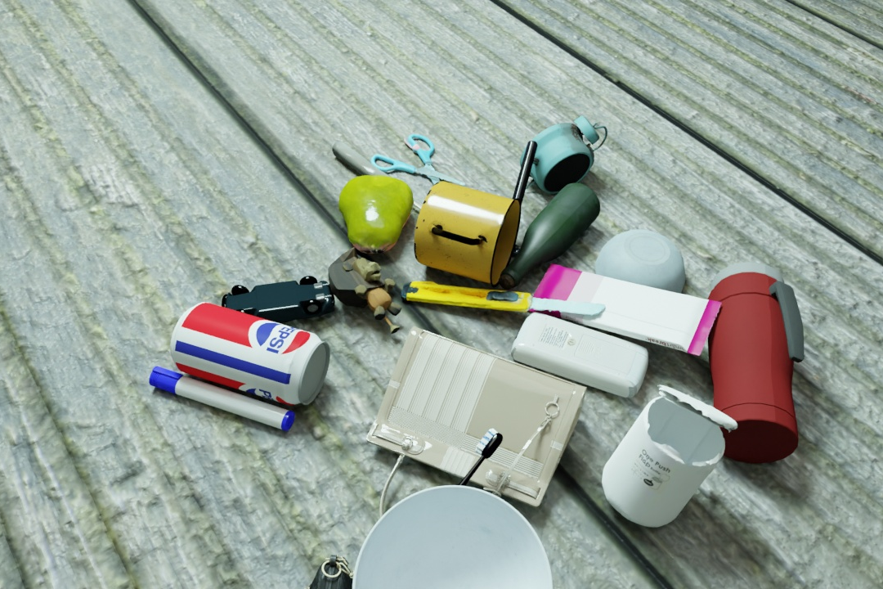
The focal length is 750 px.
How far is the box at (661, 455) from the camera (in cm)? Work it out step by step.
Edge pixels: (702, 401), (623, 517)
True size parallel to the image plane ≈ 12.0 cm
Size in the image = √((702 − 623)² + (517 − 401)²) = 140 px
Depth = focal length × true size / size in the image = 750 × 12.0 / 140 = 64.3 cm
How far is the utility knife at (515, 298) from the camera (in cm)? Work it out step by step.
Edge pixels: (402, 289), (603, 311)
True size parallel to the image plane ≈ 21.7 cm
Size in the image = √((603 − 402)² + (311 − 289)²) = 202 px
Depth = focal length × true size / size in the image = 750 × 21.7 / 202 = 80.6 cm
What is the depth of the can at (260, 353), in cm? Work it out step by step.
Edge pixels: (172, 330), (325, 377)
True size parallel to the image plane ≈ 15.1 cm
Size in the image = √((325 − 172)² + (377 − 330)²) = 160 px
Depth = focal length × true size / size in the image = 750 × 15.1 / 160 = 70.8 cm
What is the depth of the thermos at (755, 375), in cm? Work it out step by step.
Edge pixels: (755, 262), (755, 464)
True size parallel to the image plane ≈ 20.0 cm
Size in the image = 464 − 262 = 202 px
Depth = focal length × true size / size in the image = 750 × 20.0 / 202 = 74.3 cm
